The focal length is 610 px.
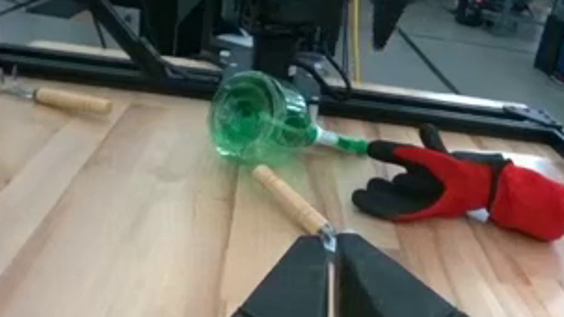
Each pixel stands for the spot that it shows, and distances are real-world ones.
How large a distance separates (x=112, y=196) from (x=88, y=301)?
13.7cm

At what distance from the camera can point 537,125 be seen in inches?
31.14

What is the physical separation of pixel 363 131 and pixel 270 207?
10.15 inches

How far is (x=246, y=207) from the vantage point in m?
0.505

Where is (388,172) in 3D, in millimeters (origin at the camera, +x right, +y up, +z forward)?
(108, -14, 619)

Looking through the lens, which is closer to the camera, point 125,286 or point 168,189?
point 125,286

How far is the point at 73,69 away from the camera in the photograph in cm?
75.2

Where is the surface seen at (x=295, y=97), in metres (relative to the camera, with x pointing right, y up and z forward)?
(0.012, 0.058, 0.580)

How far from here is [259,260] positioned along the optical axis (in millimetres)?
435

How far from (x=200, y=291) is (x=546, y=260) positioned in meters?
0.291

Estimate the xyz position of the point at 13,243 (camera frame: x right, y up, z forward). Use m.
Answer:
(-0.186, -0.059, 0.413)

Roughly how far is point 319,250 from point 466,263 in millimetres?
406

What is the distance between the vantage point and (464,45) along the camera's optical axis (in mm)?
6008

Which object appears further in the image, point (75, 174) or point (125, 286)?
point (75, 174)

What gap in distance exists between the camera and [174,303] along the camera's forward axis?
1.238 feet

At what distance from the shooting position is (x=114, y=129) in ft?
2.057

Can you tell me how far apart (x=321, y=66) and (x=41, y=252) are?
0.494 m

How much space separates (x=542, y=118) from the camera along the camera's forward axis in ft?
2.704

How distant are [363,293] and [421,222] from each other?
0.458 m

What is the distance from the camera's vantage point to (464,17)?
6.276 metres
